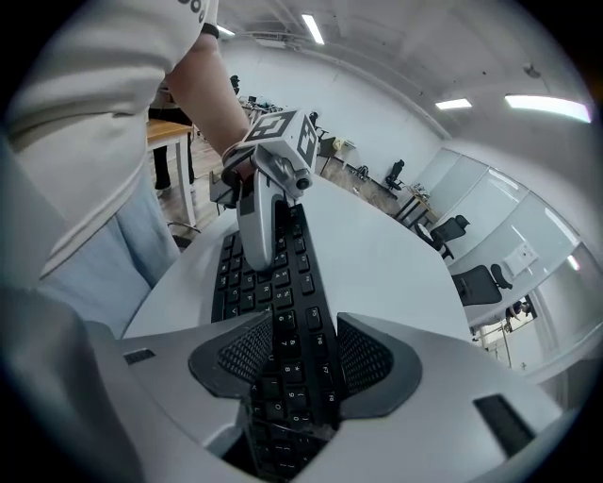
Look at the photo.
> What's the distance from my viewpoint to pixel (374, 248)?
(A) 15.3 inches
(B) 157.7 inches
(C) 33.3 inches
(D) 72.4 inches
A
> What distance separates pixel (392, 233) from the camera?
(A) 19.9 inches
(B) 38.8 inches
A
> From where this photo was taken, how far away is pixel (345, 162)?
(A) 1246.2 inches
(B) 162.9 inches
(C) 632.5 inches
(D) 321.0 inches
B
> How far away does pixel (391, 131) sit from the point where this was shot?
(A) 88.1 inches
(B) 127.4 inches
B
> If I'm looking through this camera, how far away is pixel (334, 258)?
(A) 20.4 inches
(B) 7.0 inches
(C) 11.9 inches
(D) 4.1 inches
C
